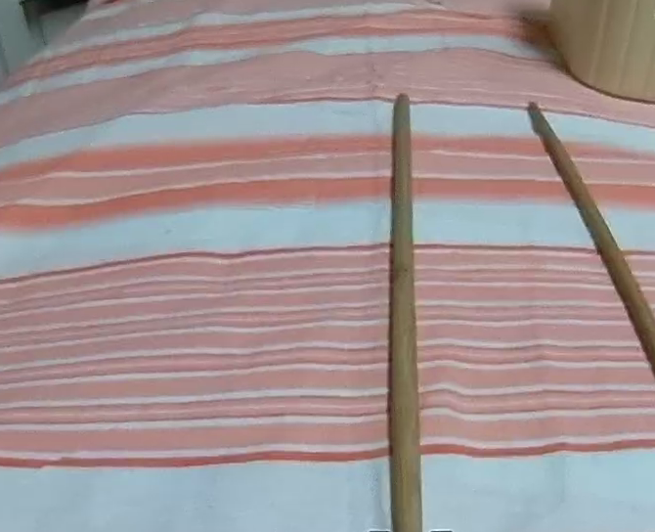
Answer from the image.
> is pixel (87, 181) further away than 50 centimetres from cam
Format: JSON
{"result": false}
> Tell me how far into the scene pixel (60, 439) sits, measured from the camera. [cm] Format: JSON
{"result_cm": 15.3}
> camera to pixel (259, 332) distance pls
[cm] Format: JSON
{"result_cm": 17.8}
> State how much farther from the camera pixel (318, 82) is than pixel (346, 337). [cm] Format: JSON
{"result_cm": 13.8}
